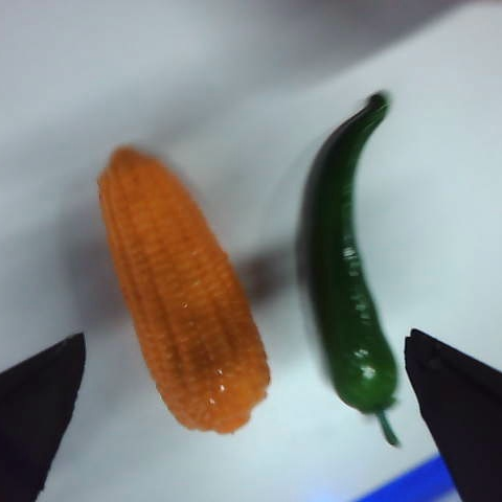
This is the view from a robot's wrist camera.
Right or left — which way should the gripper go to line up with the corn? left
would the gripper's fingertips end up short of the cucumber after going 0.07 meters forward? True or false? True
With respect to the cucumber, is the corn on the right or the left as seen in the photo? left
